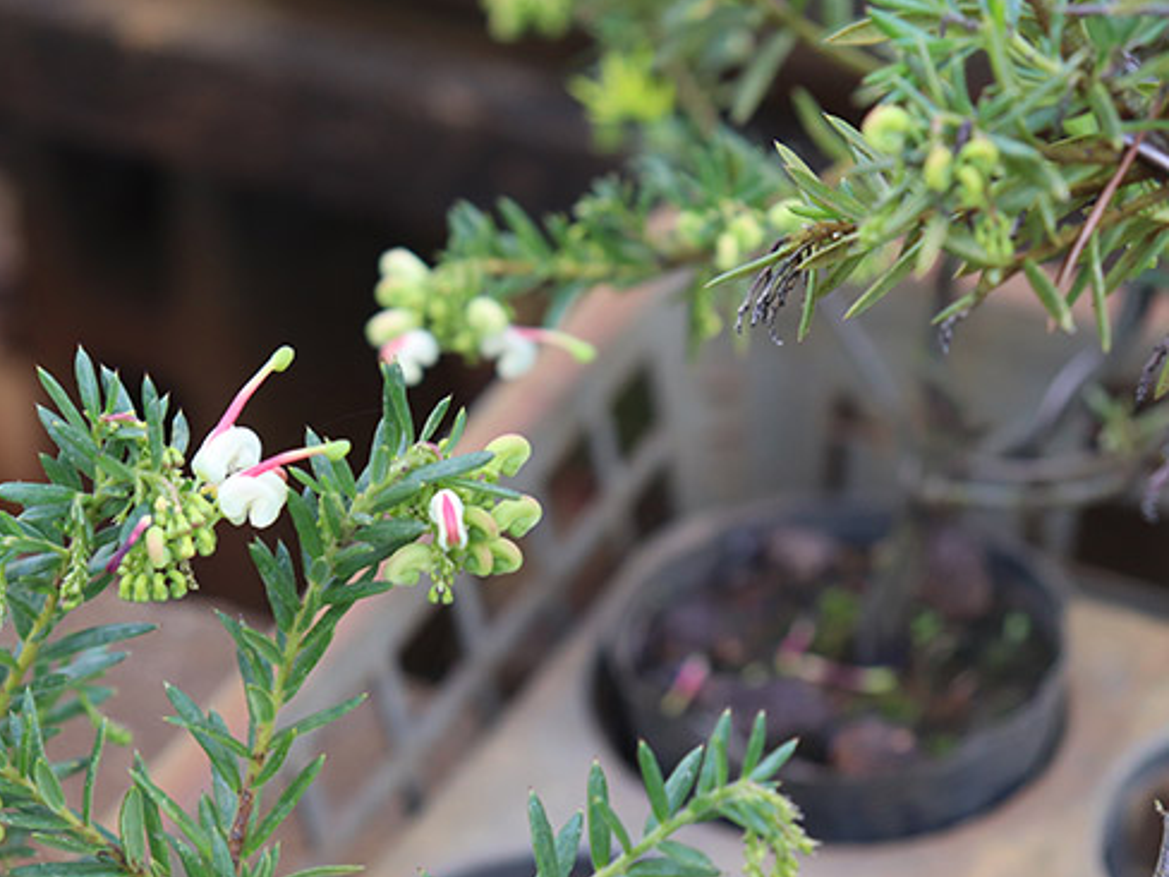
| 3D distance between the pink flower stamen seen at (300,456) and the black plastic pot seen at (806,779) (inches) | 11 |
| depth of the black plastic pot seen at (806,779) (inches) | 26 |
| which bigger the pink flower stamen seen at (300,456) or the black plastic pot seen at (806,779) | black plastic pot |
| distance from camera to the pink flower stamen seen at (300,456) (inches) | 17 |
